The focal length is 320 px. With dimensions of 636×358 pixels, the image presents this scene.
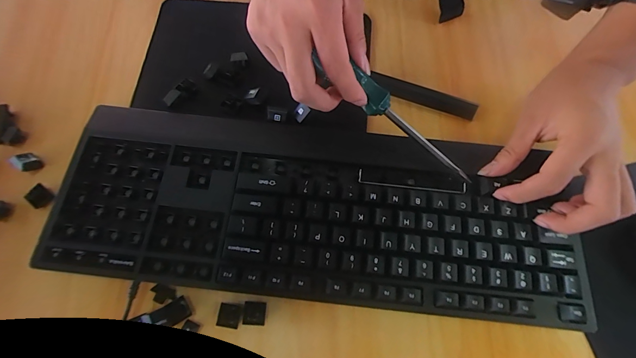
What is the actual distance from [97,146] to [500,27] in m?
0.44

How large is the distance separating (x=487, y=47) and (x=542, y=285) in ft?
0.83

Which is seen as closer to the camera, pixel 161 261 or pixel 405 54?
pixel 161 261

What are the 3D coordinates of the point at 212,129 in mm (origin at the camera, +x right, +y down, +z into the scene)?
(-100, -46, 302)

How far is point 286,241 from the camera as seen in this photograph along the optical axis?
25.7 centimetres

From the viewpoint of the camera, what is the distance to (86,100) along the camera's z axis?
33.3 cm

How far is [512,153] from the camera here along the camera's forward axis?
270 mm

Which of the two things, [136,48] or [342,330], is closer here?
[342,330]

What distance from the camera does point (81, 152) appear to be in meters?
0.29

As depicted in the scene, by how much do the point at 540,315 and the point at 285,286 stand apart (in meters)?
0.20

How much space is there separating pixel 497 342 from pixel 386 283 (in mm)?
106

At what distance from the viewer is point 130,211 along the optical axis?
27.6cm

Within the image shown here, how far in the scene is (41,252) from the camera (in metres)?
0.26

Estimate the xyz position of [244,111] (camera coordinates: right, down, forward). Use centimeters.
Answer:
(-7.3, -6.8, 31.9)

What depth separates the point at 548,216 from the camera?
0.25 metres

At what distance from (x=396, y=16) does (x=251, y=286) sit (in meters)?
0.32

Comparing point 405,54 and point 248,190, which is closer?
point 248,190

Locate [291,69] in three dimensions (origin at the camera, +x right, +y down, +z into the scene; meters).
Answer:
(-0.019, -0.077, 0.226)

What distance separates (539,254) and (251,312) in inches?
9.19

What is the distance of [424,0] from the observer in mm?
369

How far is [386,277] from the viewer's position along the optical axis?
25.0cm
